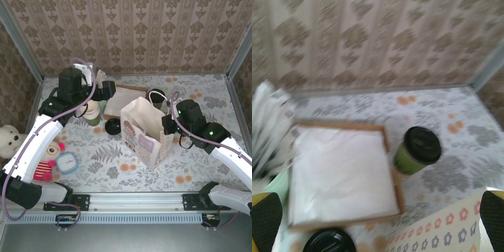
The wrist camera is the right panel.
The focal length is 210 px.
The distance from the camera to the napkin tray at (344, 176) is 41.0 centimeters.
Laterally, the napkin tray at (344, 176) lies away from the gripper tips by 6.7 centimeters to the left.
The gap between the jaw tips and the coffee at (419, 150) is about 31.9 centimeters.
